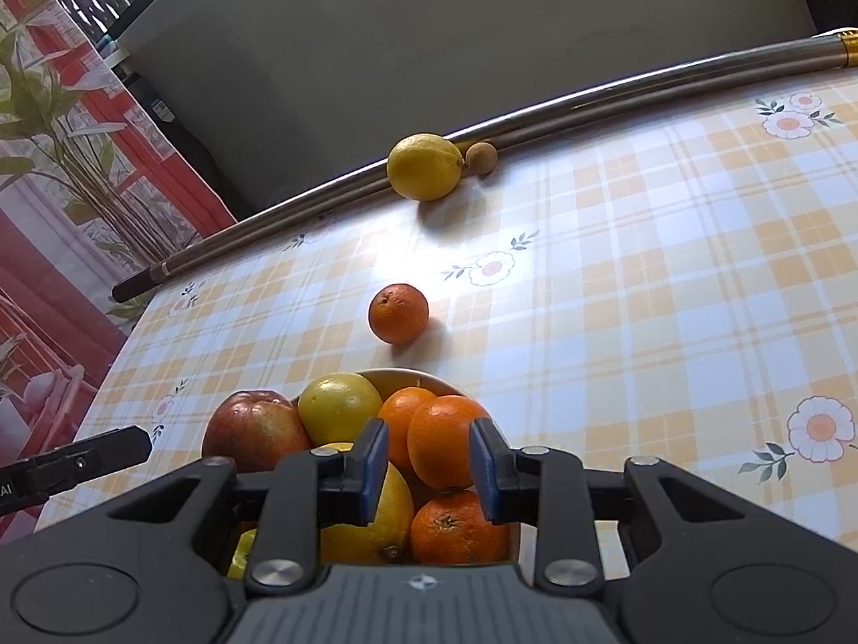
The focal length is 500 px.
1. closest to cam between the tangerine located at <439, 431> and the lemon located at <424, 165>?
the tangerine
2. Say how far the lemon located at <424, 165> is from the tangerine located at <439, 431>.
0.25 meters
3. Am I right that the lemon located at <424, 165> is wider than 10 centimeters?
no
